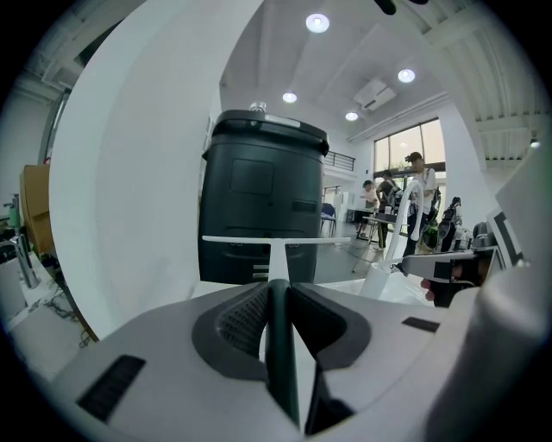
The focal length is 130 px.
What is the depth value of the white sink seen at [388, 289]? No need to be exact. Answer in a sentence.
The white sink seen at [388, 289] appears at a camera distance of 314 mm.

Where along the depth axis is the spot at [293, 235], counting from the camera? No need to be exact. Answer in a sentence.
The range from the camera to the spot at [293, 235] is 528 mm.

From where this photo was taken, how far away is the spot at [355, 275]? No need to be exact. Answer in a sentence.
From the viewpoint of this photo, the spot at [355, 275] is 1287 mm away.

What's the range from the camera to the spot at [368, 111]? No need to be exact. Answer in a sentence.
The spot at [368, 111] has a depth from the camera of 3779 mm.

